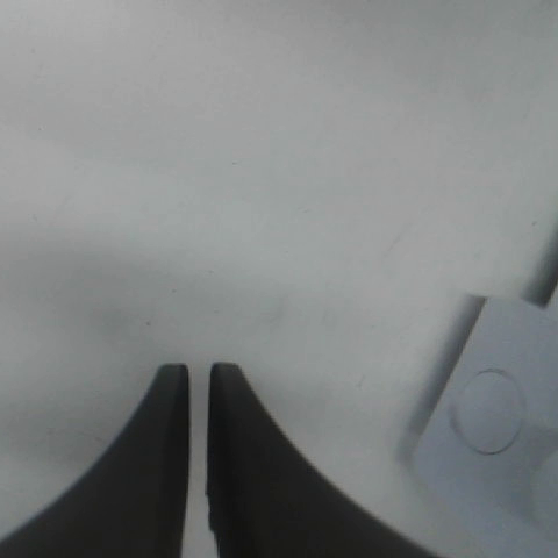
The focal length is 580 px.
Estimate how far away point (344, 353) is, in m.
0.29
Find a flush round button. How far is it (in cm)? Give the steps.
Position in the image: (488, 407)
Endpoints: (465, 387), (515, 438)
Size in the image = √((515 − 465)² + (438 − 387)²) = 71 px
Actual size ≈ 3.4 cm
Distance = focal length × actual size ÷ size in the image = 580 × 3.4 ÷ 71 = 27.8 cm
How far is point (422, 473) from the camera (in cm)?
29.5
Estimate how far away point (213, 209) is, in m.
0.25
